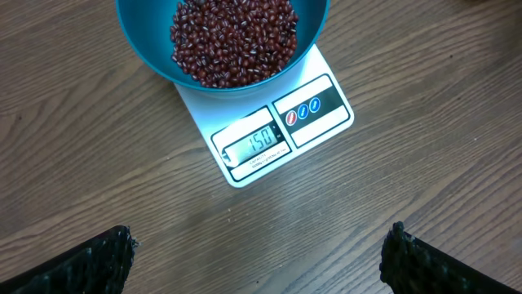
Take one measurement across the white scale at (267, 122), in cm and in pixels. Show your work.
Physical size ≈ 15.1 cm
Opposite edges: (204, 139), (330, 70)
Size in the image = sqrt((330 - 204)^2 + (139 - 70)^2) = 144 px
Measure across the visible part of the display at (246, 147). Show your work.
Physical size ≈ 5.2 cm
Opposite edges: (229, 157), (273, 133)
Size in the image = sqrt((273 - 229)^2 + (157 - 133)^2) = 50 px
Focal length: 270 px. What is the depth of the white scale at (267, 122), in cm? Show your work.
Distance from the camera = focal length * physical size / size in the image = 270 * 15.1 / 144 = 28.3 cm
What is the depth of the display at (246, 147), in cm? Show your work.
Distance from the camera = focal length * physical size / size in the image = 270 * 5.2 / 50 = 28.1 cm
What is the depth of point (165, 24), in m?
0.256
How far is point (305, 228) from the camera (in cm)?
28.4
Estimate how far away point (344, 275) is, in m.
0.279
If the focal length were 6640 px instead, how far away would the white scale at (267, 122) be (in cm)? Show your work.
Distance from the camera = focal length * physical size / size in the image = 6640 * 15.1 / 144 = 696.3 cm
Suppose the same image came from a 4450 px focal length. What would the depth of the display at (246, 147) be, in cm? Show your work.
Distance from the camera = focal length * physical size / size in the image = 4450 * 5.2 / 50 = 462.8 cm
